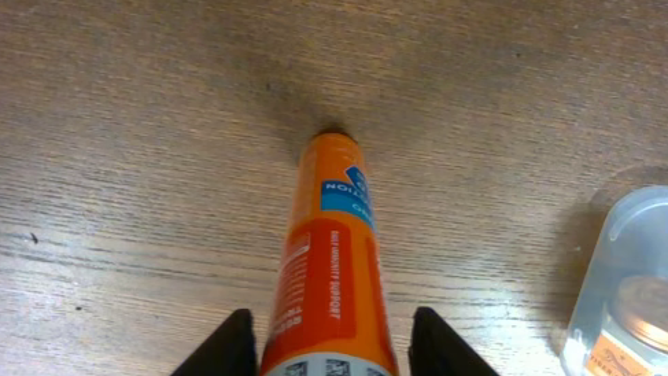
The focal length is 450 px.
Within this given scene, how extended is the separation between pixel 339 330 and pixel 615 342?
171 mm

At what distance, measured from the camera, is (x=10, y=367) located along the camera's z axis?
0.253m

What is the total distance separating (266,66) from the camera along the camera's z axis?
0.180 m

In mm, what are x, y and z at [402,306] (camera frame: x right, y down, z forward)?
(35, 60, 229)

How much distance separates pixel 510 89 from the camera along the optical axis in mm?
181

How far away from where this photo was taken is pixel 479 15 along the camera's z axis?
169mm

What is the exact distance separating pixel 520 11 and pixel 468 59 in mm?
26

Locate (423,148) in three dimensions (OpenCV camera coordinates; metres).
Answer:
(0.039, -0.017, 0.193)

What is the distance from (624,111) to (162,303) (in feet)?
0.769

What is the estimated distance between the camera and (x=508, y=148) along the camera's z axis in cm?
19.2

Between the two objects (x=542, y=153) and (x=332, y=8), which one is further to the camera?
(x=542, y=153)

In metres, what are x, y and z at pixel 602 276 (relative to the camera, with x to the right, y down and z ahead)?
(0.123, 0.041, 0.203)

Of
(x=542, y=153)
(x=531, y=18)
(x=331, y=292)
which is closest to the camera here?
(x=331, y=292)

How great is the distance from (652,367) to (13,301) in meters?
0.304

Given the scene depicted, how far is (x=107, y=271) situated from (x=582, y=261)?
0.234m

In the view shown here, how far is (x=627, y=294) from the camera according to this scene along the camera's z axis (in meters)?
0.188

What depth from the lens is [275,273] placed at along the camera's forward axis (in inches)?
8.74

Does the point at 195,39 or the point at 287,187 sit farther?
the point at 287,187

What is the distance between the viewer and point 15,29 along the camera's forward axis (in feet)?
0.578

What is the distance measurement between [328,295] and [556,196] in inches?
5.89

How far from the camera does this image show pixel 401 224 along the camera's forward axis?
0.209 metres

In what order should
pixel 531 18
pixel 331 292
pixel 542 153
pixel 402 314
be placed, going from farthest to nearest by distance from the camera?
pixel 402 314 > pixel 542 153 > pixel 531 18 > pixel 331 292

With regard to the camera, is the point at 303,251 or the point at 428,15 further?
the point at 428,15
